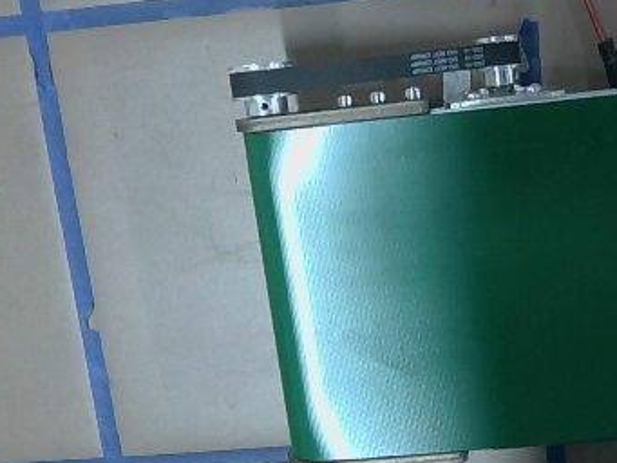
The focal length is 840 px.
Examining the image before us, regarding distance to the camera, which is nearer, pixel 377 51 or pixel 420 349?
pixel 420 349

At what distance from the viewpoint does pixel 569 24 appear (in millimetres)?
386

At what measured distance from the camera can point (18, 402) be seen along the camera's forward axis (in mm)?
481

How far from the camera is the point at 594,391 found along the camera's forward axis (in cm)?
35.3

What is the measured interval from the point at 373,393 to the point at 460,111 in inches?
5.08

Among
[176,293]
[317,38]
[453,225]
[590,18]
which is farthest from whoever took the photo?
[176,293]

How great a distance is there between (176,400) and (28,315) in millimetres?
90

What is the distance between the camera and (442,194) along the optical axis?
345 millimetres

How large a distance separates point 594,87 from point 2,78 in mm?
293

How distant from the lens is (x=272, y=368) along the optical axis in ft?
1.483

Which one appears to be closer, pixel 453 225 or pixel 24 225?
pixel 453 225

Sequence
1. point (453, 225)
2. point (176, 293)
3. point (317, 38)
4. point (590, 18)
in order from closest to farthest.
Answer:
point (453, 225), point (590, 18), point (317, 38), point (176, 293)

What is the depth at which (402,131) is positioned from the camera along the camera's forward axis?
341mm

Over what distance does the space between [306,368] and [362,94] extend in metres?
0.121

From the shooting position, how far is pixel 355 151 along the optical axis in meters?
0.346

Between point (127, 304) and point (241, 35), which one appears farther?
point (127, 304)

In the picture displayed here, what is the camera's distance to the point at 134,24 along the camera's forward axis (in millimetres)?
422

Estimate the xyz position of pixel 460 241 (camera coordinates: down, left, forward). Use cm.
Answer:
(0.4, -6.4, 34.8)

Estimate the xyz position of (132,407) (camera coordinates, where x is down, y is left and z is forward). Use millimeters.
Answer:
(95, 93, 471)

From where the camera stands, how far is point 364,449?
1.229 feet

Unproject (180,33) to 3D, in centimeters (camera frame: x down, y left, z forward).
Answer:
(-9.7, 6.2, 42.0)

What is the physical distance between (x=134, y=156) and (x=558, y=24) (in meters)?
0.220

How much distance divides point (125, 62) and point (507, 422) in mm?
252
